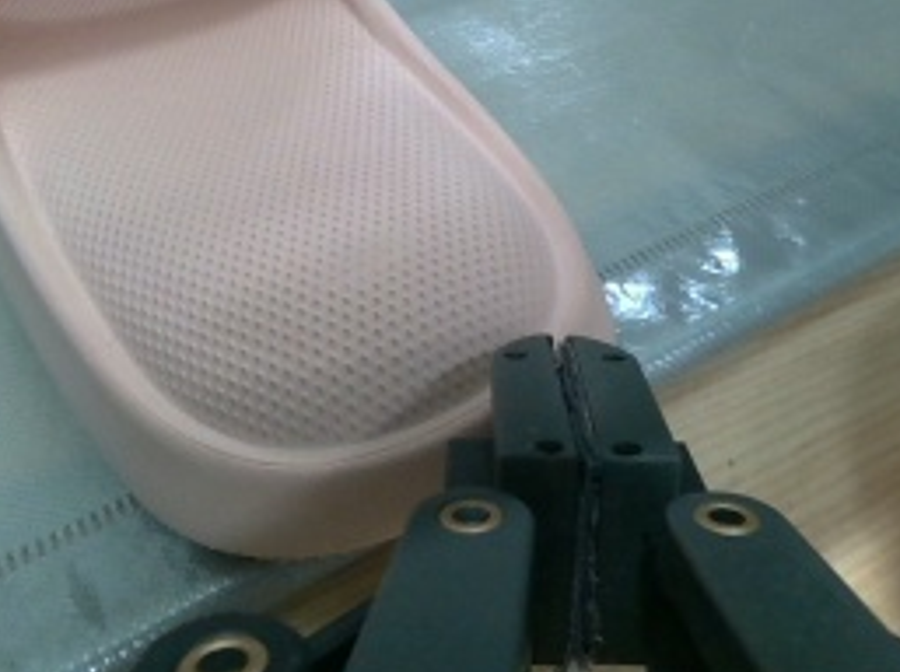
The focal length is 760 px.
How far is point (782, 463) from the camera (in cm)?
14.2
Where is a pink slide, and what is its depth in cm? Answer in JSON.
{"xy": [278, 232], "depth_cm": 12.1}
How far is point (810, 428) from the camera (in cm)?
14.6
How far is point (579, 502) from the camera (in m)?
0.080
